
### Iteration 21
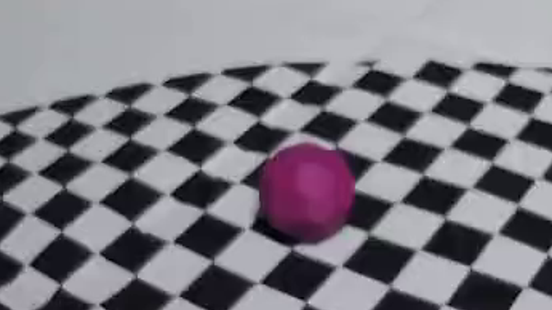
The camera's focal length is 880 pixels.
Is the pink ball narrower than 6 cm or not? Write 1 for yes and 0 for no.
1


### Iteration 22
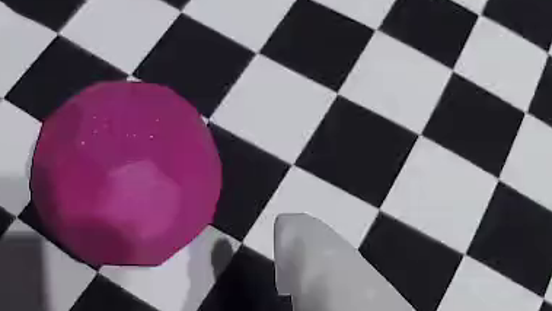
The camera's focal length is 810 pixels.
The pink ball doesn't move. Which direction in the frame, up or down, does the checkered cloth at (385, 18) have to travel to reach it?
down


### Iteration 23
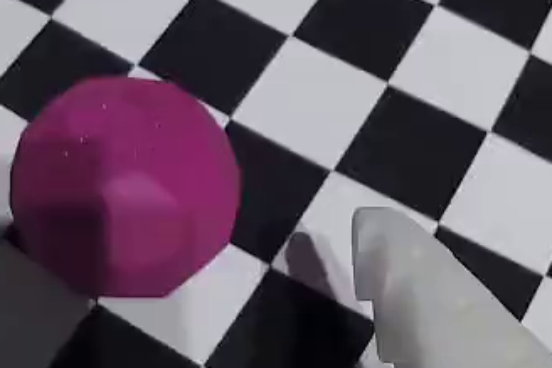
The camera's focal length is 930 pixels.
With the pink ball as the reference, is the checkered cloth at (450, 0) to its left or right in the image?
right

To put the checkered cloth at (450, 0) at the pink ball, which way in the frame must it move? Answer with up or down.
down

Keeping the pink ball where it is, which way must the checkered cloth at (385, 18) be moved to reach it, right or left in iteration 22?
left

